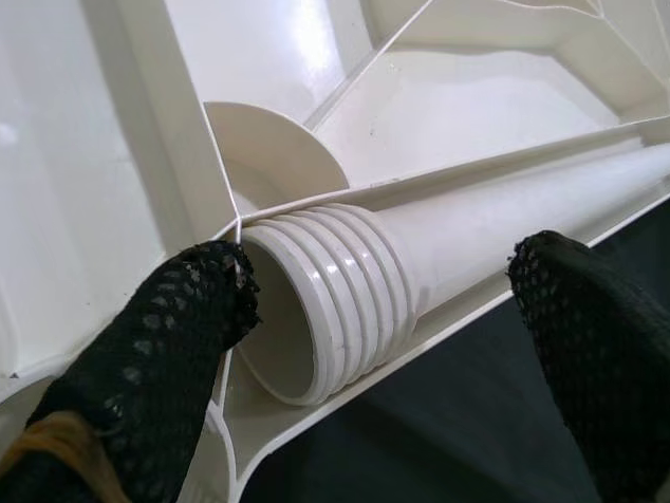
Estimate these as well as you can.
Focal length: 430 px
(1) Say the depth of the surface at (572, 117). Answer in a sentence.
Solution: The surface at (572, 117) appears at a camera distance of 11.1 inches.
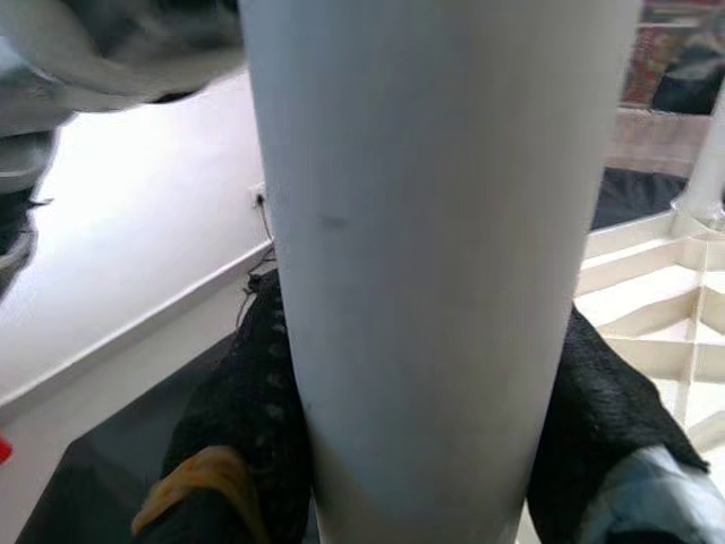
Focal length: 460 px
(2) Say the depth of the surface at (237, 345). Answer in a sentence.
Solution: The surface at (237, 345) appears at a camera distance of 2.7 inches.
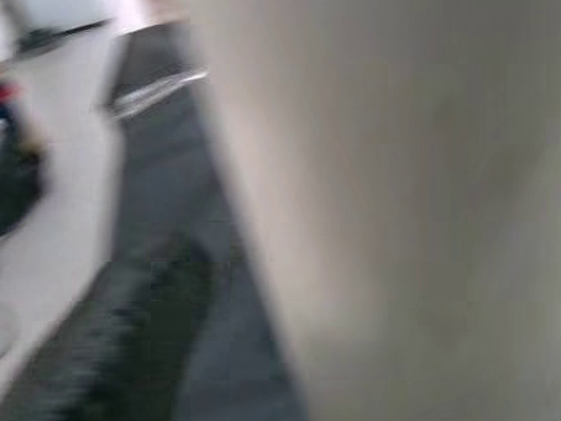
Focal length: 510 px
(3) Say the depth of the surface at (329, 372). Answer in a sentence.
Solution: The surface at (329, 372) appears at a camera distance of 2.7 inches.
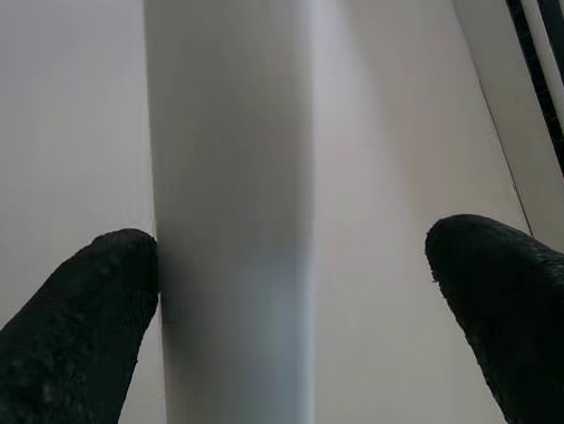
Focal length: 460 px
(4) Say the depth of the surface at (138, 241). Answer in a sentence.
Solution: The surface at (138, 241) appears at a camera distance of 3.4 inches.
